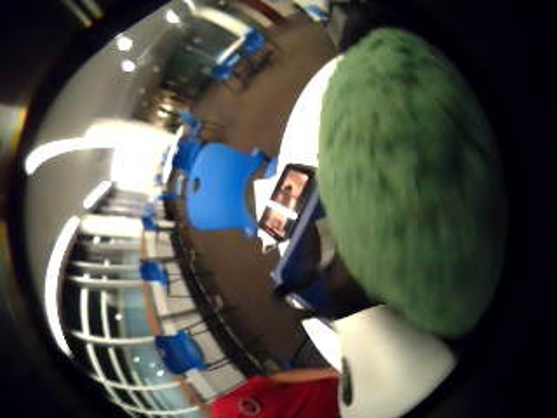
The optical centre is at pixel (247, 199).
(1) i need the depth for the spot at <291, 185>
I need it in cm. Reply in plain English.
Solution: Relative to the camera, the spot at <291, 185> sits at a depth of 22.9 centimeters.
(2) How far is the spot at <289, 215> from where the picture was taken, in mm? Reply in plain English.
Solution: The z-distance from the camera to the spot at <289, 215> is 221 millimeters.
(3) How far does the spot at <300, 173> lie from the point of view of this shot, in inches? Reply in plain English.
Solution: From where the picture was taken, the spot at <300, 173> is about 8.6 inches away.
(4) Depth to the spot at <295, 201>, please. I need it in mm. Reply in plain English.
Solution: The spot at <295, 201> sits 217 millimeters from the camera.
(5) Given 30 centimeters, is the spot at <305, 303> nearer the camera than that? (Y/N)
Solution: Y.
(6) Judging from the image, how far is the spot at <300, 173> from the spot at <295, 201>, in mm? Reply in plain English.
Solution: The straight-line distance between the spot at <300, 173> and the spot at <295, 201> is 49 millimeters.
